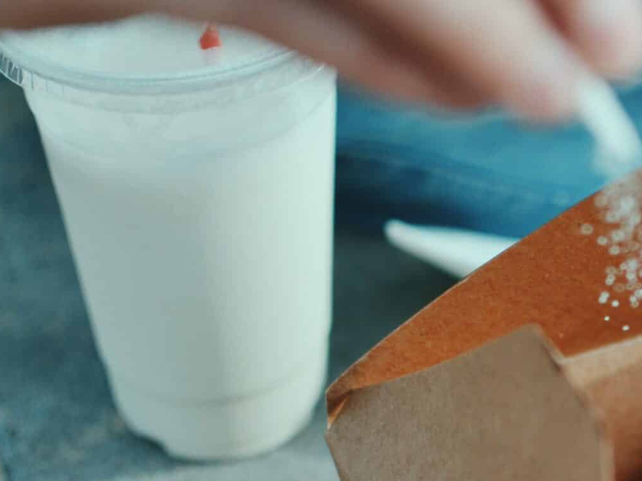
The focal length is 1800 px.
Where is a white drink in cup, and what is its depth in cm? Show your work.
Pixel: (190, 220)
Endpoints: (131, 20), (261, 451)
Span in the image = √((261 - 131)² + (451 - 20)²) = 450 px
Actual span ≈ 12.7 cm
Depth = focal length · actual span / span in the image = 1800 · 12.7 / 450 = 50.8 cm
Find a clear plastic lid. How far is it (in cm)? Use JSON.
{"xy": [145, 64], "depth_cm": 49.1}
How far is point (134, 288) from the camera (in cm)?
52.0
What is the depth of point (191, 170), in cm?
49.3
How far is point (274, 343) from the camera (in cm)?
55.3
